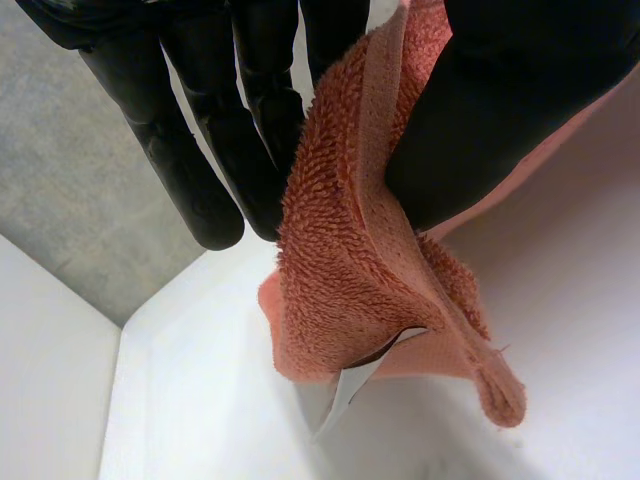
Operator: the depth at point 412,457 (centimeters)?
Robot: 21.9 centimetres
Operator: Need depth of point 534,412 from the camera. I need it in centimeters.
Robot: 19.9 centimetres
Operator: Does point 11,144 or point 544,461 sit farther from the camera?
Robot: point 11,144
